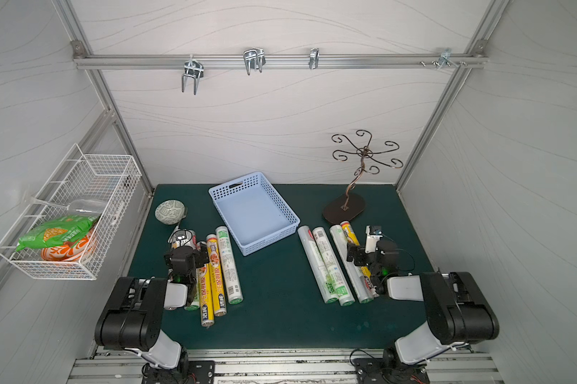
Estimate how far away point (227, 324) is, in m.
0.840
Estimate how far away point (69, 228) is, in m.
0.559
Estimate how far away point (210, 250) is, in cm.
97.5
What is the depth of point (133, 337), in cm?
44.3
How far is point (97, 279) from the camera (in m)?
0.602
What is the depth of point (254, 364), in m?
0.775
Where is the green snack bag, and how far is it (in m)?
(64, 230), 0.554 m
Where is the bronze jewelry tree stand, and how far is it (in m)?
(346, 206), 1.134 m
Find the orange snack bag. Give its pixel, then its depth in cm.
(70, 251), 63.5 cm
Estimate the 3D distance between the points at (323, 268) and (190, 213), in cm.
59.5
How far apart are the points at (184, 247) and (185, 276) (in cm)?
8.4
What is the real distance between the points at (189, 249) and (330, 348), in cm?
52.6
